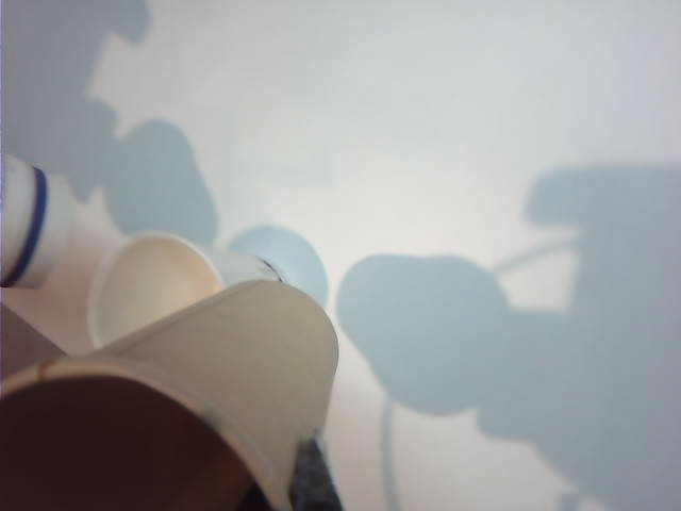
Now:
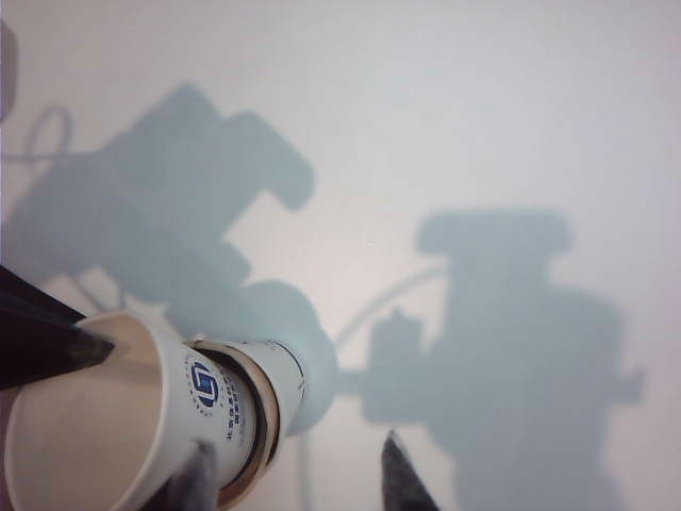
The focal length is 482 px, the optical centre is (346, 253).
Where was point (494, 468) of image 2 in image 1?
[526, 422]
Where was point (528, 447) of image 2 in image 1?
[569, 395]
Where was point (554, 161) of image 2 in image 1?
[587, 28]
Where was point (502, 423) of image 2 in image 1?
[534, 366]
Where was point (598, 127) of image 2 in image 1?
out of view
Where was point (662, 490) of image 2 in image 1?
out of view
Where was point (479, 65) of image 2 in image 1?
out of view
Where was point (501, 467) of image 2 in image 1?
[535, 420]
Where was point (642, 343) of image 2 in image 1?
out of view
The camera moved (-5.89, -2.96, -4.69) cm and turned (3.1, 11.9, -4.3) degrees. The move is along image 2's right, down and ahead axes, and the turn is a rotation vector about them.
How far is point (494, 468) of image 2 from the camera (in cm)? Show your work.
In image 1: (526, 422)
Lens distortion: small
Corrected for the turn = (526, 422) rotated by (-3.1, -11.9, 4.3) degrees = (408, 452)
Shift in x = 408 - 494 = -86 px
Pixels from centre = 408 - 346 = 62 px
Depth = (focal length * move right - pixels from centre * move ahead) / shift = (482 * (-5.89) - 62 * (-4.69)) / (-86) = (-2838.98 - (-290.78)) / (-86) = -2548.2 / (-86) = 29.6 cm
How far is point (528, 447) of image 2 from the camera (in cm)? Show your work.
In image 1: (569, 395)
Lens distortion: small
Corrected for the turn = (569, 395) rotated by (-3.1, -11.9, 4.3) degrees = (448, 425)
Shift in x = 448 - 528 = -80 px
Pixels from centre = 448 - 346 = 102 px
Depth = (focal length * move right - pixels from centre * move ahead) / shift = (482 * (-5.89) - 102 * (-4.69)) / (-80) = (-2838.98 - (-478.38)) / (-80) = -2360.6 / (-80) = 29.5 cm
